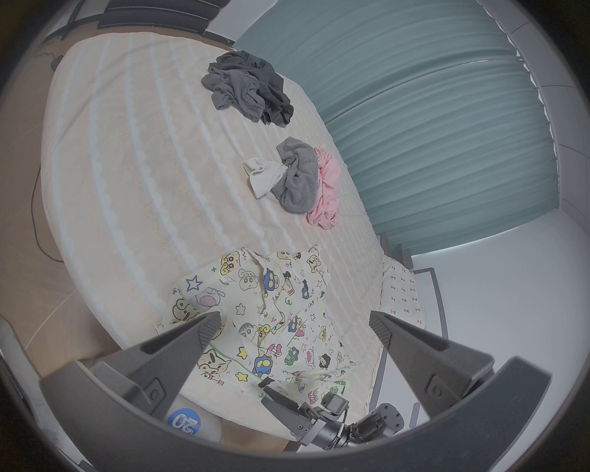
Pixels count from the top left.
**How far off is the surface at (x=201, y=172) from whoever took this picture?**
Roughly 27.4 centimetres.

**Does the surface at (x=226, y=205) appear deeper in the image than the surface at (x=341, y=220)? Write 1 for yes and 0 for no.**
0

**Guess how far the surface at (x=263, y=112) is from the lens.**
The surface at (x=263, y=112) sits about 44.8 centimetres away.

